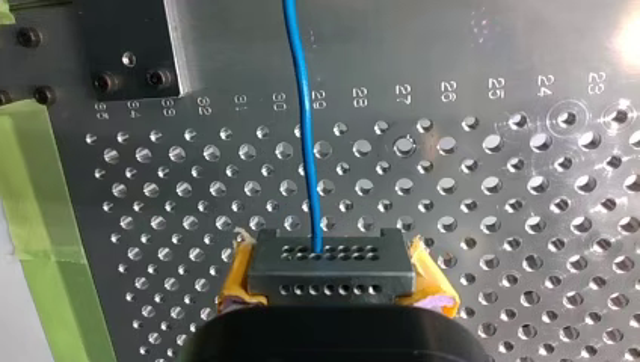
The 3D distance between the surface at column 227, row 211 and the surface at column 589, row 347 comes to 202 millimetres.
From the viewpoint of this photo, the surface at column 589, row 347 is 233 millimetres away.
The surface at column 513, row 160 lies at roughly 210 millimetres from the camera.
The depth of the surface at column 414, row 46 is 202 millimetres.
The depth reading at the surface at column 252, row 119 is 229 millimetres.
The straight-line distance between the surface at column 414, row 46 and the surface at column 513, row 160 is 69 millimetres.
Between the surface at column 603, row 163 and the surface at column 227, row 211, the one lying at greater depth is the surface at column 227, row 211.
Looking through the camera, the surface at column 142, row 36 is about 222 millimetres away.
